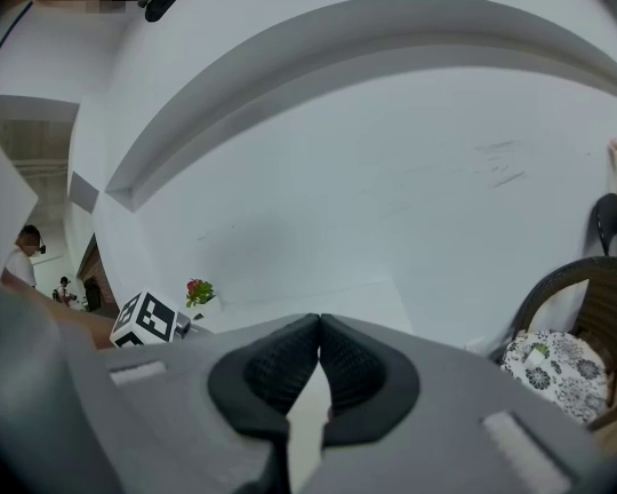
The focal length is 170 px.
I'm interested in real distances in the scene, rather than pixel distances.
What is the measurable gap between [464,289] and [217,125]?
997 millimetres

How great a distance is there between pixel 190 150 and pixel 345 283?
0.76 metres

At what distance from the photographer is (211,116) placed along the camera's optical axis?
48.2 cm

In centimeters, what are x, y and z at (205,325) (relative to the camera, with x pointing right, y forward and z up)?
(-36.8, 55.3, -28.4)

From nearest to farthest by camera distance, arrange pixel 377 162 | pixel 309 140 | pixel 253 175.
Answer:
pixel 377 162, pixel 309 140, pixel 253 175

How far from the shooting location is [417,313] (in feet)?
1.59

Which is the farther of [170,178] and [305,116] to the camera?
[170,178]

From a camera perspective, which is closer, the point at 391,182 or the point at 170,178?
the point at 391,182

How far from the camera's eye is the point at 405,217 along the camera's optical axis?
0.42 metres

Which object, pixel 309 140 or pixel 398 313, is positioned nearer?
pixel 398 313

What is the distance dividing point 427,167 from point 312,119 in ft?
1.13

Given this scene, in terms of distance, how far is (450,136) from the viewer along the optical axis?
0.32 m

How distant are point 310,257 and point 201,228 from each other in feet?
1.47

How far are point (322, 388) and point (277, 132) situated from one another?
61.1cm

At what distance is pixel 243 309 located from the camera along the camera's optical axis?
1.955 feet

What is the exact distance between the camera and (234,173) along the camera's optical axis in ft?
1.70

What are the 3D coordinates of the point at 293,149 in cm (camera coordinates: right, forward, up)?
(-4.7, 44.8, 27.9)

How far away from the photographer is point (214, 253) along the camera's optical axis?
2.082ft

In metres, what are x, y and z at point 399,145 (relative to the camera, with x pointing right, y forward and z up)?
(0.237, 0.369, 0.262)

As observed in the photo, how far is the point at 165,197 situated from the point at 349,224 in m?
0.81

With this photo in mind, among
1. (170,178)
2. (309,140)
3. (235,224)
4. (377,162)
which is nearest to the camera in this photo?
(377,162)

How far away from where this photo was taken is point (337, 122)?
0.39 metres

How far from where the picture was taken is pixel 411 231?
424 mm
